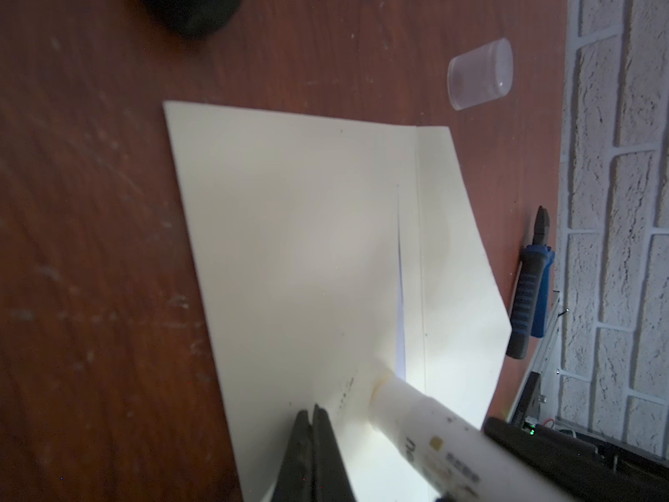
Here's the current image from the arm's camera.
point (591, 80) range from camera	45.0 cm.
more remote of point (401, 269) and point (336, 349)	Point (401, 269).
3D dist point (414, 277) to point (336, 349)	6.1 cm.
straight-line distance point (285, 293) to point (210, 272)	2.5 cm.
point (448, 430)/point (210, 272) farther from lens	Point (448, 430).
